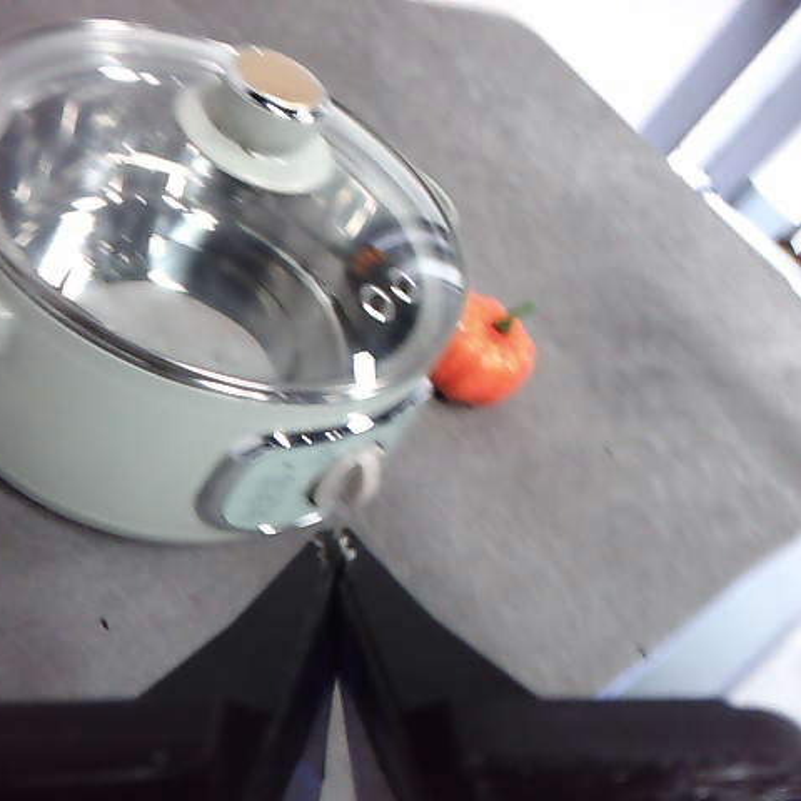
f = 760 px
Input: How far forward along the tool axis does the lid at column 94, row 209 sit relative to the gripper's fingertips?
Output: Close to 0.298 meters.
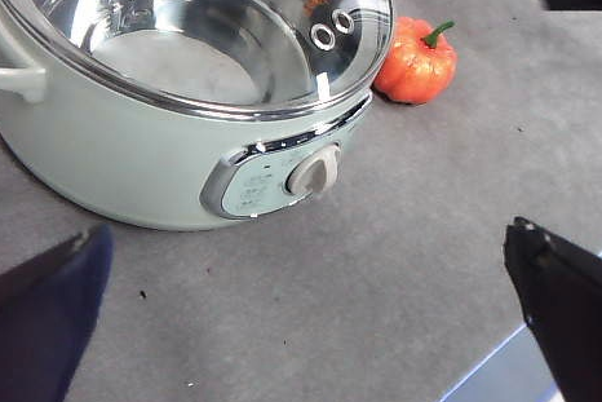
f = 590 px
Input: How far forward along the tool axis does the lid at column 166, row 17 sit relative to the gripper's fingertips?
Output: Close to 0.356 meters.
